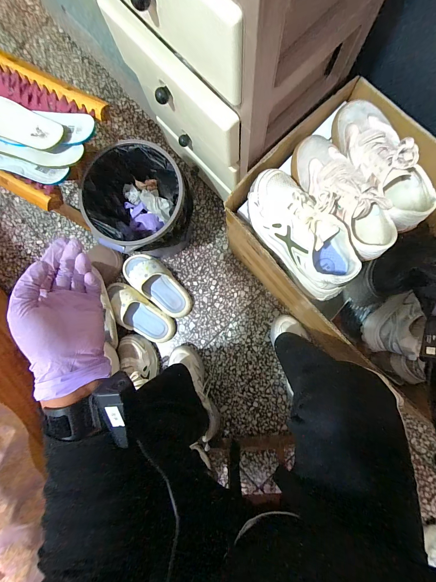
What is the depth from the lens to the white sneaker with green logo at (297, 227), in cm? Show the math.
Edges: (252, 182), (350, 280)
Real size across the line of sight ≈ 23.8 cm
Size in pixels = √((350 − 252)² + (280 − 182)²) = 139 px
Focal length ≈ 250 px
Depth = focal length × real size / size in pixels = 250 × 23.8 / 139 = 42.8 cm
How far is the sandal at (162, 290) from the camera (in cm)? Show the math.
Edges: (126, 259), (190, 311)
Real size across the line of sight ≈ 24.5 cm
Size in pixels = √((190 − 126)² + (311 − 259)²) = 82 px
Depth = focal length × real size / size in pixels = 250 × 24.5 / 82 = 74.7 cm
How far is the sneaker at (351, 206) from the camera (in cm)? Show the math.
Edges: (301, 141), (390, 248)
Real size across the line of sight ≈ 24.4 cm
Size in pixels = √((390 − 301)² + (248 − 141)²) = 139 px
Depth = focal length × real size / size in pixels = 250 × 24.4 / 139 = 43.9 cm
